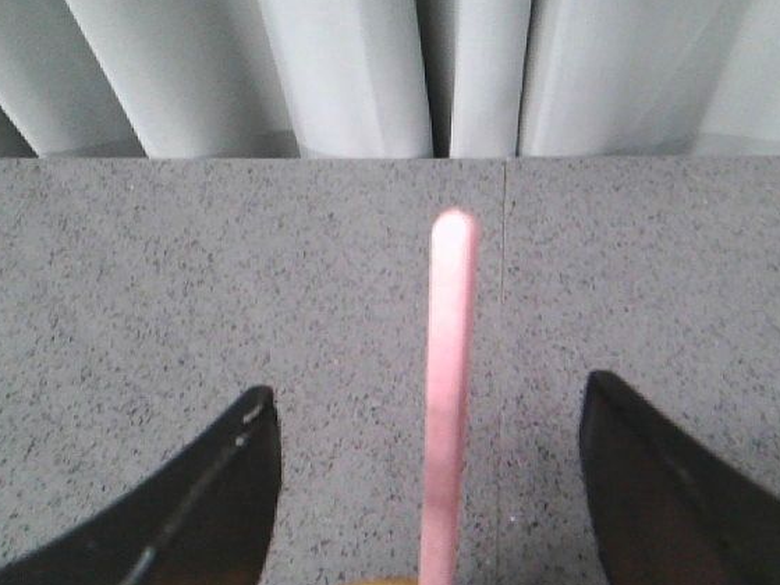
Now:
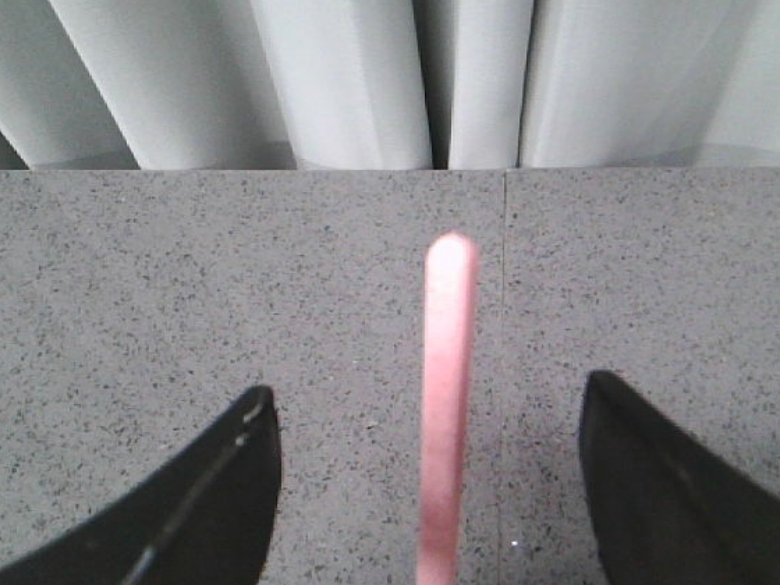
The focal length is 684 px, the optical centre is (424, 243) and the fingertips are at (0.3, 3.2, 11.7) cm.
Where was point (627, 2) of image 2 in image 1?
out of view
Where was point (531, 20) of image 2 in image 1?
[530, 10]
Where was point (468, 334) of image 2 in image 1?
[470, 314]
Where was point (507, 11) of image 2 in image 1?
[507, 2]
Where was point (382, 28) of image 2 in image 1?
[385, 19]
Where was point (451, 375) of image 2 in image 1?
[453, 354]
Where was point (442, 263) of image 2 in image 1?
[445, 241]
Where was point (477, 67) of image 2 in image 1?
[477, 57]
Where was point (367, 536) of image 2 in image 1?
[371, 513]
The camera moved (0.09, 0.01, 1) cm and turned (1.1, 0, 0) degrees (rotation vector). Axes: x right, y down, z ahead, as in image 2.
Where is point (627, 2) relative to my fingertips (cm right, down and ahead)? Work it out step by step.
Match in image 1: out of view, so can't triangulate
Depth ≈ 32.0 cm
Right of the camera = (x − centre x) × depth ÷ focal length = (627 − 424) × 32.0 ÷ 684 = 9.5 cm
Down from the camera = (y − centre y) × depth ÷ focal length = (2 − 243) × 32.0 ÷ 684 = -11.3 cm
Offset = (right, down, depth) − fingertips = (9.5, -11.3, 32.0) − (0.3, 3.2, 11.7) = (9.2, -14.5, 20.3) cm
Would the fingertips close on that exact spot? no
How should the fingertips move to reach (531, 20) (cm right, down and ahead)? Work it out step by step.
Match in image 1: (530, 10)
Lens distortion: small
Without the rotation = (530, 10) rotated by (-1.1, 0, 0) degrees = (529, 25)
Parallax in y = 25 − 20 = 5 px, too small to triangulate
Depth ≈ 33.8 cm
Right of the camera = (x − centre x) × depth ÷ focal length = (531 − 424) × 33.8 ÷ 684 = 5.3 cm
Down from the camera = (y − centre y) × depth ÷ focal length = (20 − 243) × 33.8 ÷ 684 = -11.0 cm
Offset = (right, down, depth) − fingertips = (5.3, -11.0, 33.8) − (0.3, 3.2, 11.7) = (5.0, -14.2, 22.1) cm
Would the fingertips close on that exact spot? no
